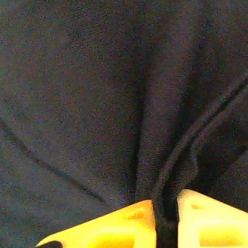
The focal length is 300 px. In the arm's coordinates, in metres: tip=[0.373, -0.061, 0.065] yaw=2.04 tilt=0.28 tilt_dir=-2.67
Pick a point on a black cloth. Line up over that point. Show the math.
Black cloth: pixel (114, 66)
Spot straight below the gripper: (166, 206)
Error right in the image ≈ -0.024 m
Error up in the image ≈ 0.041 m
Image right, in the arm's axes = (cos(yaw), sin(yaw)) = (cos(2.04), sin(2.04)) = (-0.452, 0.892)
Image up, in the arm's axes = (-sin(yaw), cos(yaw)) = (-0.892, -0.452)
Move = error right * image right + error up * image up = -0.024 * (-0.452, 0.892) + 0.041 * (-0.892, -0.452) = (-0.026, -0.040) m
Target = tip + move = (0.373, -0.061) + (-0.026, -0.040) = (0.347, -0.101) m
Distance to move = sqrt((-0.026)^2 + (-0.040)^2) = 0.048 m
Lined up to begin with (within 0.02 m)? 0.048 >= 0.02, so no
